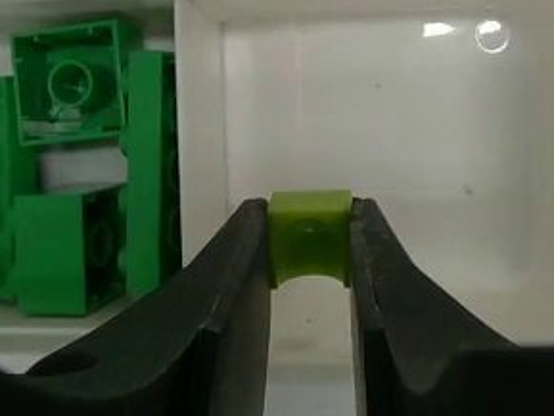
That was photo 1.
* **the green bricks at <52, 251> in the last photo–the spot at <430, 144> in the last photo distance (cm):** 11
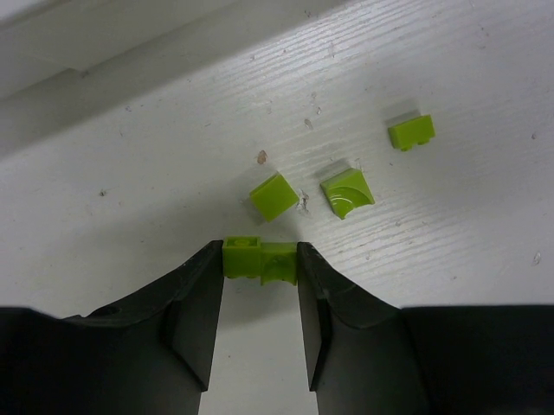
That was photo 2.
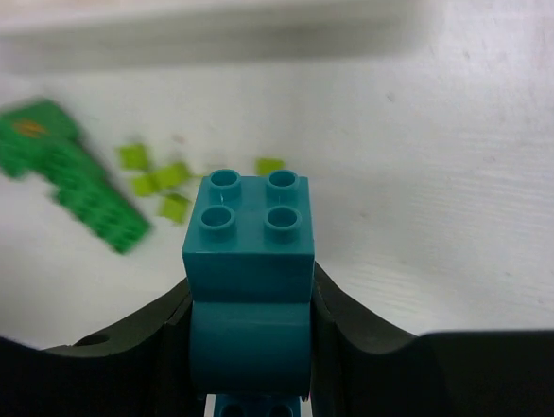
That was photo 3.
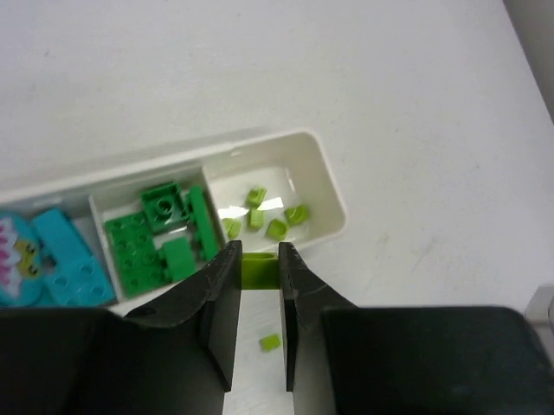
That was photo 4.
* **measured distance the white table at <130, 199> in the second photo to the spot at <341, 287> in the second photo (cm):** 10
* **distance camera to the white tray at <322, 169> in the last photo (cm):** 30
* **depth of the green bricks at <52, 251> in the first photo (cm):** 20
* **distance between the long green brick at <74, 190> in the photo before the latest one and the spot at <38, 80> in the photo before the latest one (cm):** 9
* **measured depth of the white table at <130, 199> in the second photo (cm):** 15
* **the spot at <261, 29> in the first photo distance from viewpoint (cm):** 22
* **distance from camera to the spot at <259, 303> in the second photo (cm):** 16
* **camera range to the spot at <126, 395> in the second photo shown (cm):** 6
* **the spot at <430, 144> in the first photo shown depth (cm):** 22
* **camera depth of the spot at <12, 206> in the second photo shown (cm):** 14
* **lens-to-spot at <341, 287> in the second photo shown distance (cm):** 9
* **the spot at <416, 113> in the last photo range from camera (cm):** 42
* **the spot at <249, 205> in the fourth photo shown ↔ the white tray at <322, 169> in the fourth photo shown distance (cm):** 8
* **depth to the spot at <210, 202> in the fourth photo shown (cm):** 28
